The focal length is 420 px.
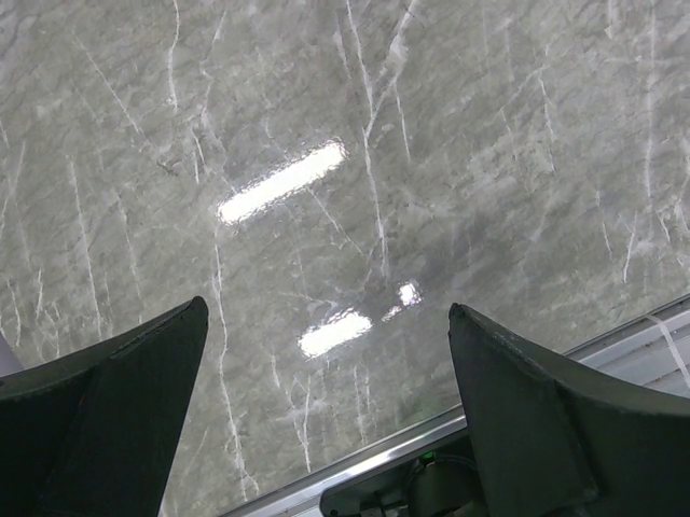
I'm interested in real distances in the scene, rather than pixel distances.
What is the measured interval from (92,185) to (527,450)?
0.35 meters

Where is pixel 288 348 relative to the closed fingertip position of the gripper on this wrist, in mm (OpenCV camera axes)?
(-38, 52, 189)

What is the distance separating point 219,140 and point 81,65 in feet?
0.39

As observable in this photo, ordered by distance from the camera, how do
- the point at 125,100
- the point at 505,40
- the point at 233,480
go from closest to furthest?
the point at 505,40 < the point at 125,100 < the point at 233,480

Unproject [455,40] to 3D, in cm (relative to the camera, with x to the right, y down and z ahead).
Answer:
(8.0, -15.9, 30.0)

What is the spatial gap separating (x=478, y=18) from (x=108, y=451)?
0.33 metres

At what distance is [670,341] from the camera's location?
319 millimetres

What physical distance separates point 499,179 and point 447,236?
5.6 centimetres

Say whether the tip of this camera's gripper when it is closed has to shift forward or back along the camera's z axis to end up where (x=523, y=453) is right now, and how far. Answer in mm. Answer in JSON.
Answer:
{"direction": "back", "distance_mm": 62}

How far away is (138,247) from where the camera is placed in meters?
0.33

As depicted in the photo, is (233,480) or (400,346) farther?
(233,480)

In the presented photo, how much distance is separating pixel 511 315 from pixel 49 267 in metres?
0.37

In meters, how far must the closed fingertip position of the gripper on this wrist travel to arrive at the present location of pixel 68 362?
0.08

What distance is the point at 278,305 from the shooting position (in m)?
0.33

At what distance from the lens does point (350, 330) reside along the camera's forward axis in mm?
333

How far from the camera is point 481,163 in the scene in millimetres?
311

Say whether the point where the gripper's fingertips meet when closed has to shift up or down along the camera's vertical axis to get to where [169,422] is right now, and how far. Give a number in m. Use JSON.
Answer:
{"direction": "down", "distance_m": 0.028}

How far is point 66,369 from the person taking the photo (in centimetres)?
8.5

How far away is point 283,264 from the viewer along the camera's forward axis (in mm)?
329

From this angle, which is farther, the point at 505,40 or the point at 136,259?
the point at 136,259

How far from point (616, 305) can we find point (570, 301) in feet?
0.11

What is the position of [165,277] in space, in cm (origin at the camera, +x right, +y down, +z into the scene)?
(-14.2, 1.3, 33.6)

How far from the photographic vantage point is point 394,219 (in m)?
0.32

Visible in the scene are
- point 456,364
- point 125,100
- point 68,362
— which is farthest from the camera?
point 125,100

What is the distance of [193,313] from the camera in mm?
137

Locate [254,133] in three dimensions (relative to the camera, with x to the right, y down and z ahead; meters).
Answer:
(-0.067, -0.097, 0.317)

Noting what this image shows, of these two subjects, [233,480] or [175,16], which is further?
[233,480]
